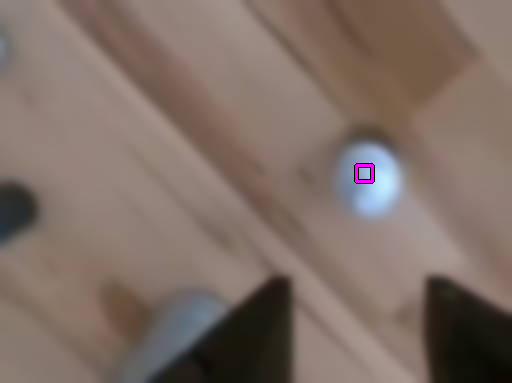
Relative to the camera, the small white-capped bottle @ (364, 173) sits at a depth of 14.6 centimeters.
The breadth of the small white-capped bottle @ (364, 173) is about 1.8 centimeters.
